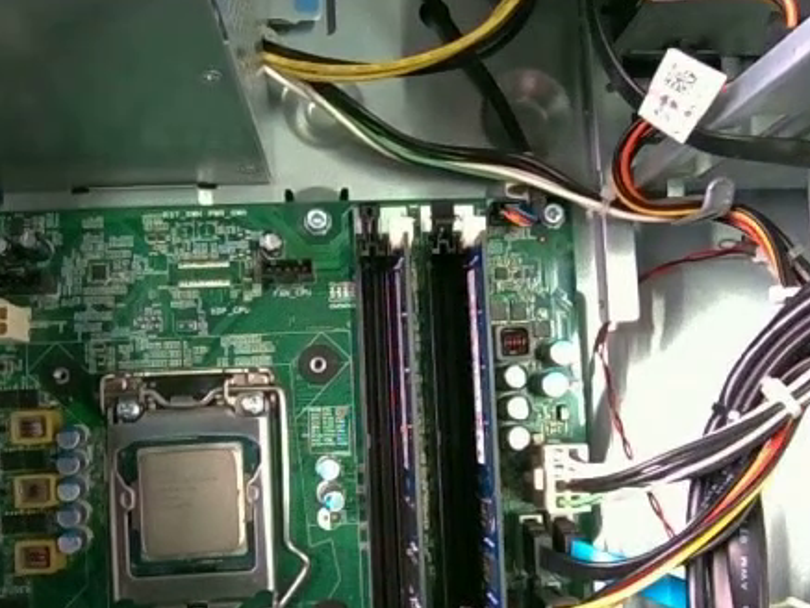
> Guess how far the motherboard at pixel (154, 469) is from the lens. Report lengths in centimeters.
21.1 cm or so.
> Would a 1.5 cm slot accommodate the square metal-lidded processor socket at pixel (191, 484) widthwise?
no
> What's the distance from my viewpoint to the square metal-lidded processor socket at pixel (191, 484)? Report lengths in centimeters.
About 21.1 cm from the camera.
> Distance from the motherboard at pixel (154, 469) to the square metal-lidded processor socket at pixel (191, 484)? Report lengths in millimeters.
That's roughly 11 mm.
